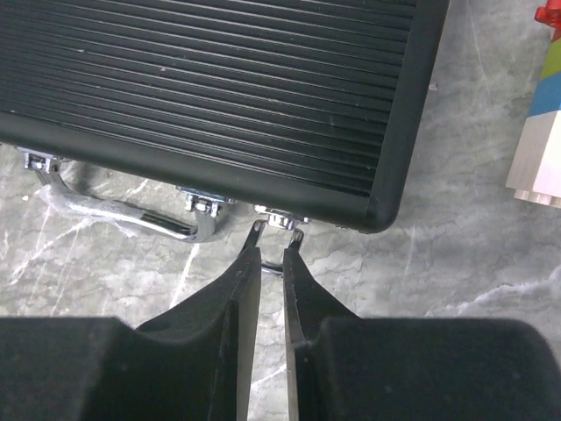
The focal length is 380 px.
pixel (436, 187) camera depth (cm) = 22
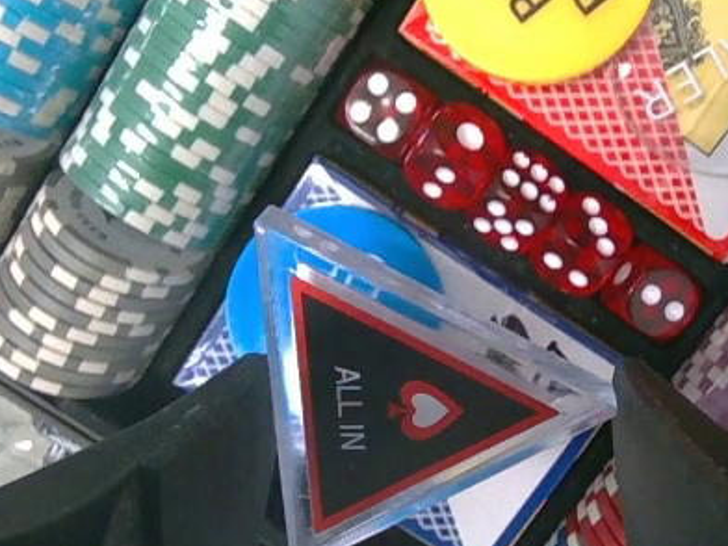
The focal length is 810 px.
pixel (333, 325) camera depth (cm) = 15
